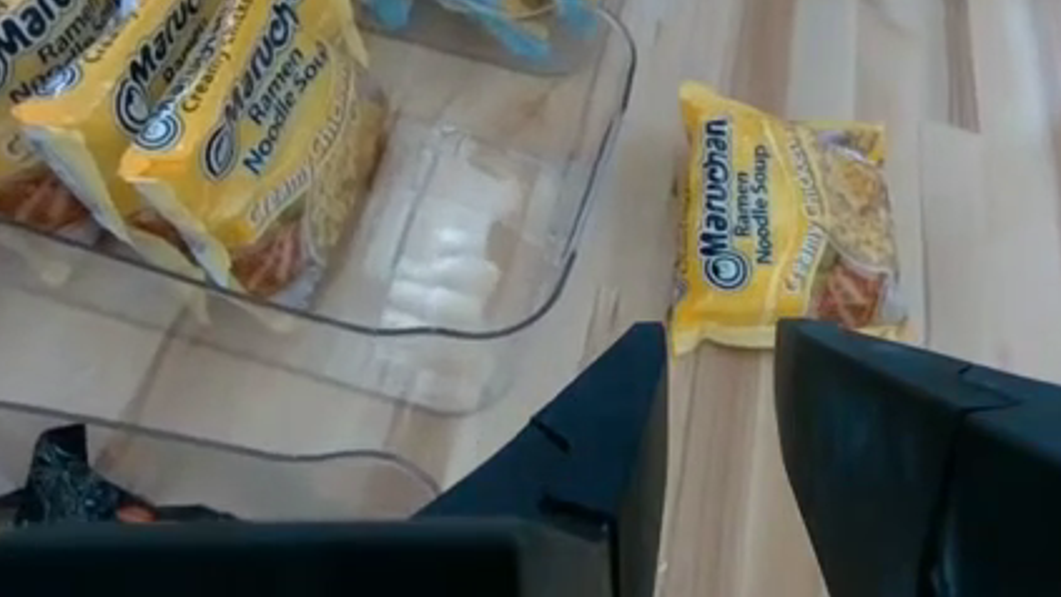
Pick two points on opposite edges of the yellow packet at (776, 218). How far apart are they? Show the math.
True size: about 10.7 cm
Edges: (683, 218), (891, 218)
Apparent size = 891 - 683 = 208 px
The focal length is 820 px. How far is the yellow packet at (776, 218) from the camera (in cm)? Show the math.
Distance from the camera = focal length * true size / apparent size = 820 * 10.7 / 208 = 42.2 cm
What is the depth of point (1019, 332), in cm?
44.8
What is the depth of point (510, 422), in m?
0.359
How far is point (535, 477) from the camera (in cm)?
6.4
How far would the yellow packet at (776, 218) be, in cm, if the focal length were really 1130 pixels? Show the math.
Distance from the camera = focal length * true size / apparent size = 1130 * 10.7 / 208 = 58.1 cm
